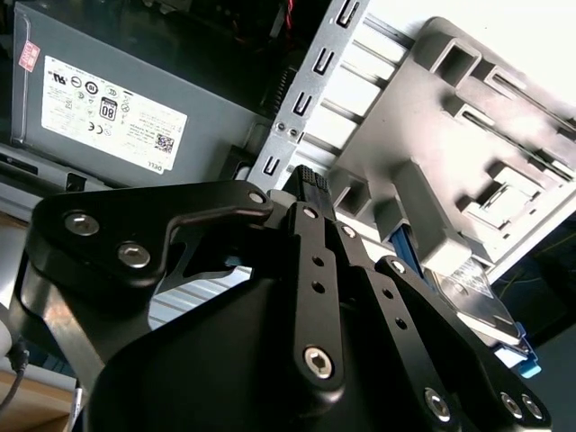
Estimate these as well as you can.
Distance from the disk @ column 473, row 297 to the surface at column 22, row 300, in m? 0.334 m
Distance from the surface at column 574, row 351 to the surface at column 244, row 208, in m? 2.109 m
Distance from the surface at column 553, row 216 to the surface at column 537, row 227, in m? 0.019 m
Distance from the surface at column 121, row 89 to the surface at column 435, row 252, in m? 0.228 m
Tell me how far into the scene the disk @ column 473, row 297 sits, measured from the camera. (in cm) 31.7 cm
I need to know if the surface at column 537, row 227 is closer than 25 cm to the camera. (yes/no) No
